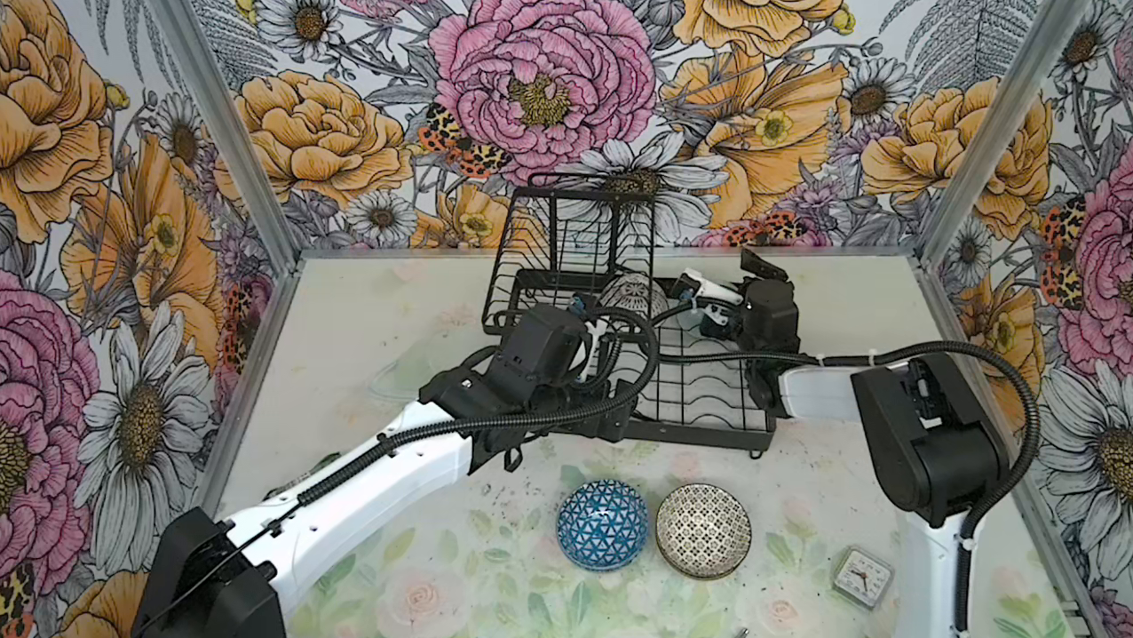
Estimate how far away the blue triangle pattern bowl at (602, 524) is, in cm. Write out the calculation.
Opposite edges: (570, 491), (635, 556)
True size ≈ 11.6 cm
Size in pixels = √((635 − 570)² + (556 − 491)²) = 92 px
Focal length ≈ 670 px
Depth = focal length × true size ÷ size in pixels = 670 × 11.6 ÷ 92 = 84.5 cm
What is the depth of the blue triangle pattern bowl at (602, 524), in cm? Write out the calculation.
Opposite edges: (569, 557), (636, 490)
True size ≈ 11.9 cm
Size in pixels = √((636 − 569)² + (557 − 490)²) = 95 px
Depth = focal length × true size ÷ size in pixels = 670 × 11.9 ÷ 95 = 83.9 cm
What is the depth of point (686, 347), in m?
1.081
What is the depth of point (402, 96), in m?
1.036
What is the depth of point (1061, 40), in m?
0.935
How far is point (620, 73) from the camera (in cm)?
101.0
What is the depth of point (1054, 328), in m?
0.960
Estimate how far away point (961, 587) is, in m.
0.612
